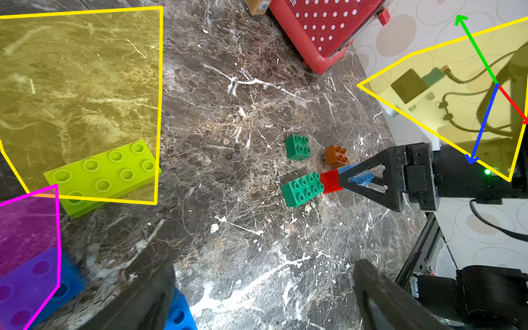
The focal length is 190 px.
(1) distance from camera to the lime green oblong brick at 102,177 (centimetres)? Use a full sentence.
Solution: The image puts the lime green oblong brick at 102,177 at a depth of 13.9 centimetres.
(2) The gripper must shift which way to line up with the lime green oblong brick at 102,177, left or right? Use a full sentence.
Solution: In this image, the lime green oblong brick at 102,177 sits on the gripper's left.
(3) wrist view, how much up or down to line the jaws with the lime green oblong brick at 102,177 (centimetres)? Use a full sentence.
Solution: The up/down move of the end effector in its own frame that lines it up with the lime green oblong brick at 102,177 is 1.8 centimetres up.
